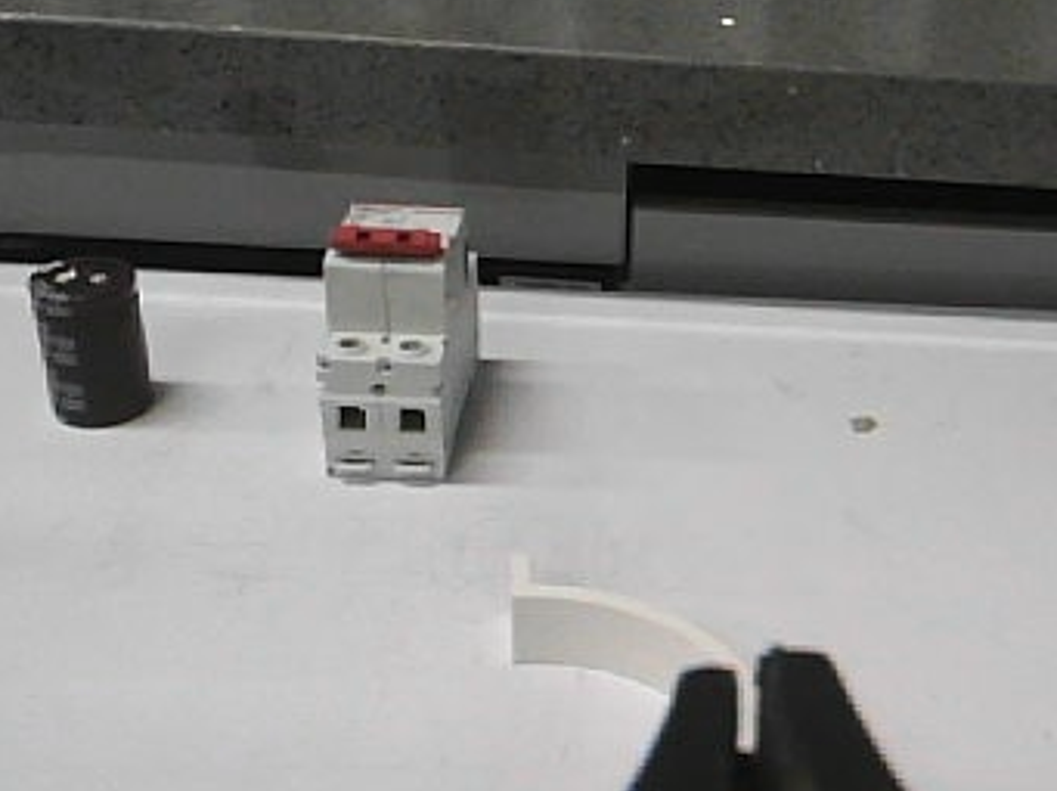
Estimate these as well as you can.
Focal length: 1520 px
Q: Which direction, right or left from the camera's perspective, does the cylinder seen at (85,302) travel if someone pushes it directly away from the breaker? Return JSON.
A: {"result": "left"}
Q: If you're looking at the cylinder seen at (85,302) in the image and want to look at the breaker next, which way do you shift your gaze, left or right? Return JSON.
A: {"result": "right"}
